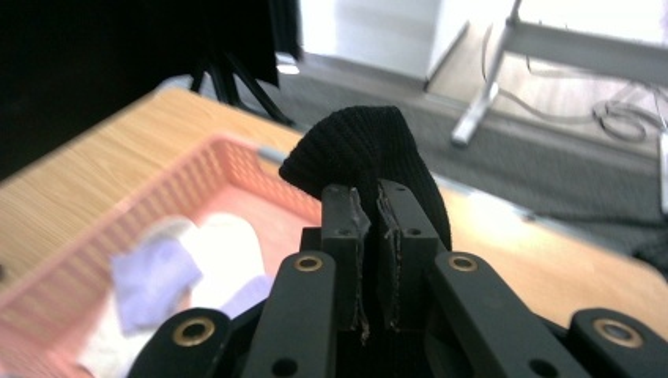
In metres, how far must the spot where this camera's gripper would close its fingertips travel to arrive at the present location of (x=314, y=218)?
0.307

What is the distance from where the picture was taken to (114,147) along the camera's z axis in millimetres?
535

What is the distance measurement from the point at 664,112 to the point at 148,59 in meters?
2.164

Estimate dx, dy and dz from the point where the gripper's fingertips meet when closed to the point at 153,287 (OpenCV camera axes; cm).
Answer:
(-19.5, 9.6, 24.0)

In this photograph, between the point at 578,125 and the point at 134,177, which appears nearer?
the point at 134,177

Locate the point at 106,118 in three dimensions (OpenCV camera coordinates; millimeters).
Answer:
(-843, -259, 1263)

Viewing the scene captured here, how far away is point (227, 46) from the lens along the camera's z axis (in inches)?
55.51

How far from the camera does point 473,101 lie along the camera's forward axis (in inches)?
60.11

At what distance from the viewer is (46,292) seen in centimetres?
30.7

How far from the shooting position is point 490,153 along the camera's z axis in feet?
4.487

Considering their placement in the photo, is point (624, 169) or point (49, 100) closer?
point (49, 100)

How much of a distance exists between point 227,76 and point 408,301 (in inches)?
62.93

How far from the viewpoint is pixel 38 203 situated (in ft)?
1.515

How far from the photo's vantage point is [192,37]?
1388mm

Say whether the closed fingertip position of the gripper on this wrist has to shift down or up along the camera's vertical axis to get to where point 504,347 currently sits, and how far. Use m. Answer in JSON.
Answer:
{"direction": "down", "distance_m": 0.017}

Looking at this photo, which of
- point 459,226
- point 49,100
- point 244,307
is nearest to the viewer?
point 244,307

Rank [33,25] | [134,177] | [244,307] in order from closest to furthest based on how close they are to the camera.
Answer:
[244,307] < [134,177] < [33,25]

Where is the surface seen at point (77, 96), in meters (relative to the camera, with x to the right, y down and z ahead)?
(-0.868, -0.312, 1.154)

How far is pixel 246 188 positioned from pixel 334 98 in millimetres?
1280

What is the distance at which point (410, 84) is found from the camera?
5.436 feet

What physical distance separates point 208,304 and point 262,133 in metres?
0.286

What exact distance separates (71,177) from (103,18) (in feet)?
2.963

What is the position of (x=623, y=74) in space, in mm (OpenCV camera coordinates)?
(1040, -409, 1220)

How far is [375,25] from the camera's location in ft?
5.093

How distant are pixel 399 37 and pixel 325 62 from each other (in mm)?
446

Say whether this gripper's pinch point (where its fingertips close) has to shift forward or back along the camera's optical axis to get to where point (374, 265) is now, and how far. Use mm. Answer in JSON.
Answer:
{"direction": "back", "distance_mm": 19}

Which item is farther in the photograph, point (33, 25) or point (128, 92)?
point (128, 92)
